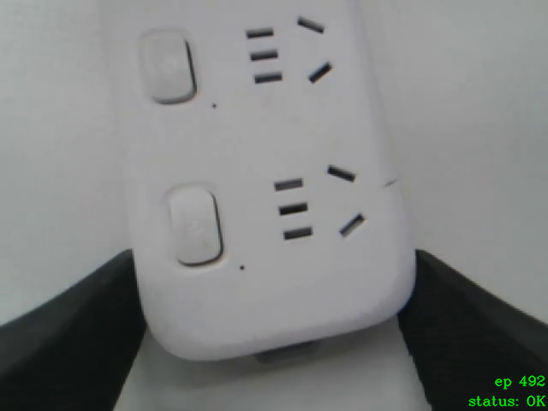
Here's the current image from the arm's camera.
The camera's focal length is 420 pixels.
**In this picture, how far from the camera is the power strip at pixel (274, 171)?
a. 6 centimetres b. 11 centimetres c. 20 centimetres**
b

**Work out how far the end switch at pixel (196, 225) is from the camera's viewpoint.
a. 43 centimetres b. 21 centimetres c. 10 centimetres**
c

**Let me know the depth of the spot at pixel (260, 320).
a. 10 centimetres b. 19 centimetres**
a

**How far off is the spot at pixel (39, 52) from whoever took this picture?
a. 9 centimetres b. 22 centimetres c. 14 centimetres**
c

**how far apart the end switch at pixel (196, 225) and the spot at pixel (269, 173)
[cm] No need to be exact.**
2 centimetres.

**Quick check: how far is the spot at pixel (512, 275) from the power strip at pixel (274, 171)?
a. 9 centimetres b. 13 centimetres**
a

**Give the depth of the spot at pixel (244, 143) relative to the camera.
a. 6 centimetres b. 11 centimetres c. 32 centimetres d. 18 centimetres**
b

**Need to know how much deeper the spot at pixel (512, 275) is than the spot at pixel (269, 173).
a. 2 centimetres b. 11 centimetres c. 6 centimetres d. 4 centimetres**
d

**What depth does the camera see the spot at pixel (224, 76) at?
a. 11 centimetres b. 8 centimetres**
a

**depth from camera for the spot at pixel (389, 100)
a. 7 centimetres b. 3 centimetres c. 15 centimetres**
c

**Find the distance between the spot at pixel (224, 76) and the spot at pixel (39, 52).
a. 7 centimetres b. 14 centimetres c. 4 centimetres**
a

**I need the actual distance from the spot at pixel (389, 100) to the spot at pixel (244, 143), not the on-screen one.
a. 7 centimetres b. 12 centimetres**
a

